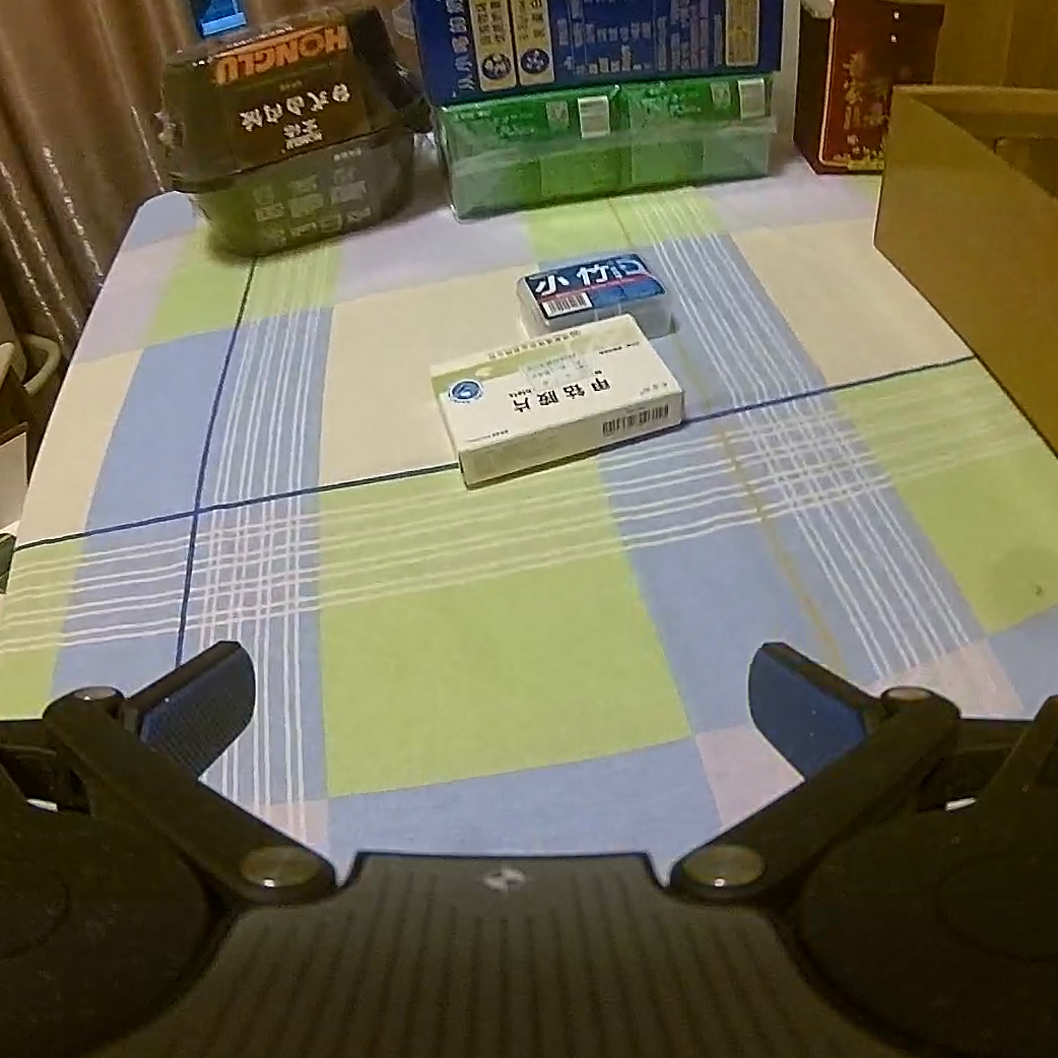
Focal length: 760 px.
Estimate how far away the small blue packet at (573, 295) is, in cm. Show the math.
True span ≈ 8.6 cm
Edges: (521, 295), (668, 295)
Span in the image = 668 - 521 = 147 px
Distance from the camera = focal length × true span / span in the image = 760 × 8.6 / 147 = 44.5 cm
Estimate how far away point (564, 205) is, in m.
0.565
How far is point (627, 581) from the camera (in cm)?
33.4
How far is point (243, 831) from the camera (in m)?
0.065
